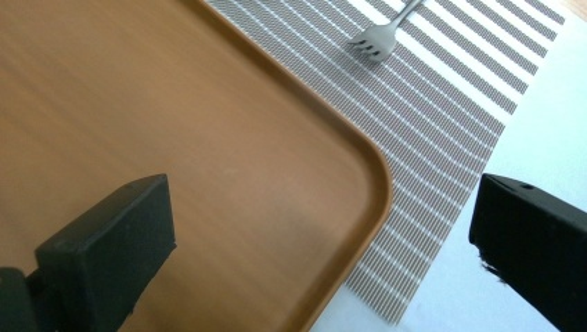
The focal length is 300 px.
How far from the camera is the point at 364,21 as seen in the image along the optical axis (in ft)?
0.678

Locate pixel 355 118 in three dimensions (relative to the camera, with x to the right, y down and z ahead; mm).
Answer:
(37, -29, 181)

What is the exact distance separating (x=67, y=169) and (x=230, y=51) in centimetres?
10.3

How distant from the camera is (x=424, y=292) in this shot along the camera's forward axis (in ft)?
0.517

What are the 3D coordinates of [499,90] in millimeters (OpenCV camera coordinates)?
(146, -53, 212)

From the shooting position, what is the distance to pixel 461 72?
0.690 feet

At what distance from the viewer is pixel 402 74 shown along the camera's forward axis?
199 millimetres

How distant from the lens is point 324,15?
201mm

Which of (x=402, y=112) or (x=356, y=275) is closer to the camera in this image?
(x=356, y=275)

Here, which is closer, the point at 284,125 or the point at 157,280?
the point at 157,280

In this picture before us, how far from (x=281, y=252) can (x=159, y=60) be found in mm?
123

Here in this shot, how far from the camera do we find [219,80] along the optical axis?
16.8 cm

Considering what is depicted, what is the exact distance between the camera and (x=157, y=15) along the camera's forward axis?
0.174 m

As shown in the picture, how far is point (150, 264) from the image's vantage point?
0.077 m

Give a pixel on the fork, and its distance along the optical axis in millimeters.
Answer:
(378, 38), 197 millimeters

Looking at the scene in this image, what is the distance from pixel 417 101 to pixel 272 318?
15.5 centimetres

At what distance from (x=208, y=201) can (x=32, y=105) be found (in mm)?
98

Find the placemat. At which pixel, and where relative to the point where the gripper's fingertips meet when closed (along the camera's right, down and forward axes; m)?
(443, 116), offset (0.089, -0.038, 0.083)

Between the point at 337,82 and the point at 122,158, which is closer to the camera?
the point at 122,158
